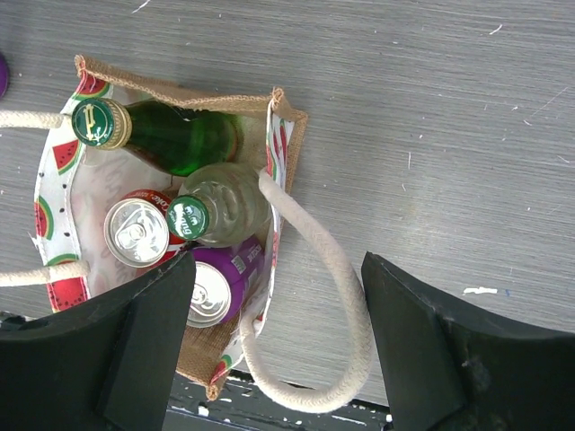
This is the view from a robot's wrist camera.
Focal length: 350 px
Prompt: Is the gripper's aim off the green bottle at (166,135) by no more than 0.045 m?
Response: Nope

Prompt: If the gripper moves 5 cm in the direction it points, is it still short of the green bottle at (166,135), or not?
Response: Yep

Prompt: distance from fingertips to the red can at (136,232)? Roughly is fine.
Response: 16 cm, roughly.

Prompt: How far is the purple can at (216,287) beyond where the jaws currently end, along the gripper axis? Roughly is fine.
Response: Estimated 5 cm.

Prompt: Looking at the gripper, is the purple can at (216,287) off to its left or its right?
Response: That's left.

